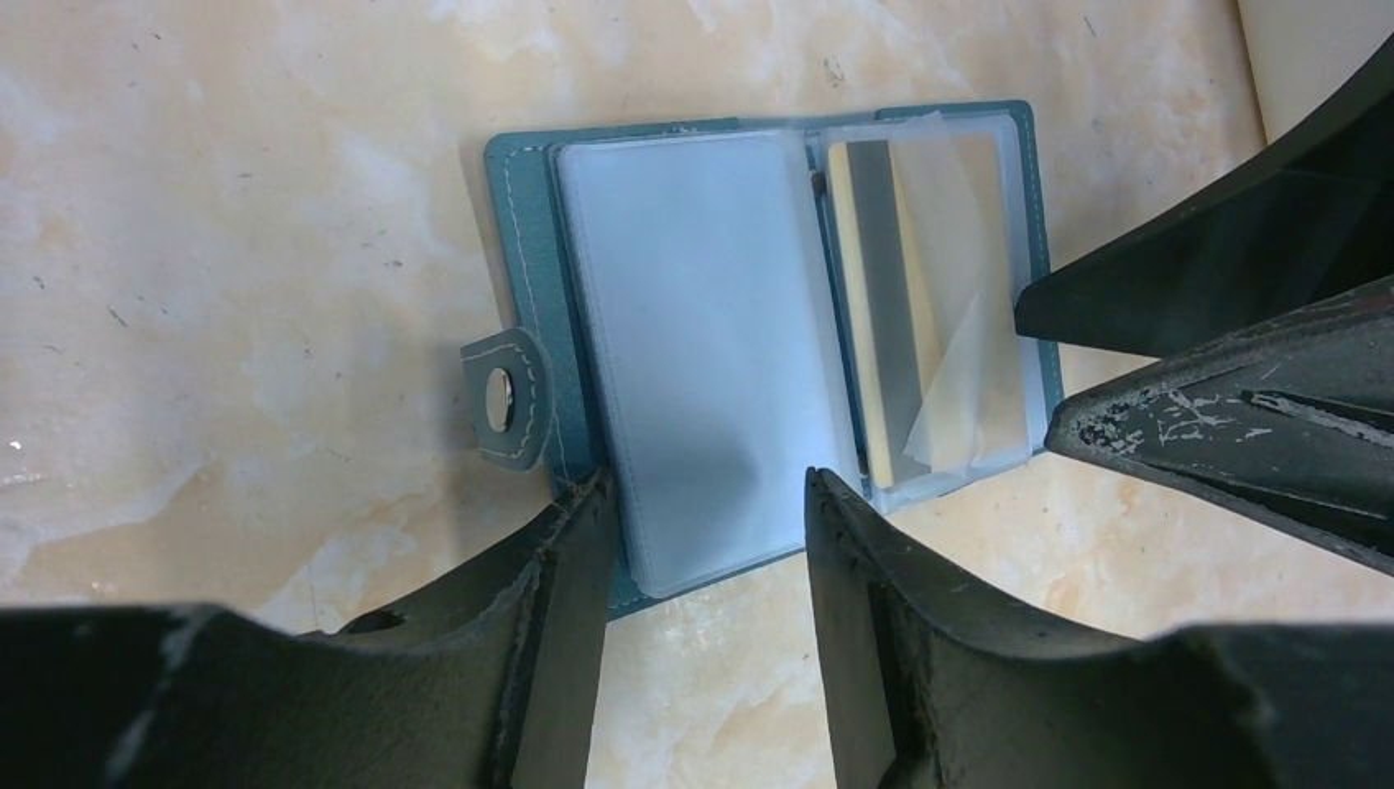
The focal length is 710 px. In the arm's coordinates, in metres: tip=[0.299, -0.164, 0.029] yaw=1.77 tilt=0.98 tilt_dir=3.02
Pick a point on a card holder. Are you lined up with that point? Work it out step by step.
Card holder: pixel (533, 247)
Going straight down, the gripper lands at: (695, 483)
Offset right in the picture ≈ -0.035 m
Offset up in the picture ≈ 0.049 m
Picture right, in the arm's axes = (cos(yaw), sin(yaw)) = (cos(1.77), sin(1.77)) = (-0.198, 0.980)
Picture up, in the arm's axes = (-sin(yaw), cos(yaw)) = (-0.980, -0.198)
Move = offset right · picture right + offset up · picture up = -0.035 · (-0.198, 0.980) + 0.049 · (-0.980, -0.198) = (-0.041, -0.044) m
Target = tip + move = (0.299, -0.164) + (-0.041, -0.044) = (0.258, -0.208) m
Length of the move = √((-0.041)² + (-0.044)²) = 0.060 m
Lined up (within 0.02 m)? 0.060 ≥ 0.02, so no
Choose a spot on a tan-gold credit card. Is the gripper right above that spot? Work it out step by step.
Tan-gold credit card: pixel (875, 314)
Going straight down, the gripper lands at: (695, 483)
Offset right in the picture ≈ 0.049 m
Offset up in the picture ≈ 0.040 m
Picture right, in the arm's axes = (cos(yaw), sin(yaw)) = (cos(1.77), sin(1.77)) = (-0.198, 0.980)
Picture up, in the arm's axes = (-sin(yaw), cos(yaw)) = (-0.980, -0.198)
Move = offset right · picture right + offset up · picture up = 0.049 · (-0.198, 0.980) + 0.040 · (-0.980, -0.198) = (-0.049, 0.040) m
Target = tip + move = (0.299, -0.164) + (-0.049, 0.040) = (0.250, -0.124) m
Length of the move = √((-0.049)² + 0.040²) = 0.063 m
Lined up (within 0.02 m)? 0.063 ≥ 0.02, so no
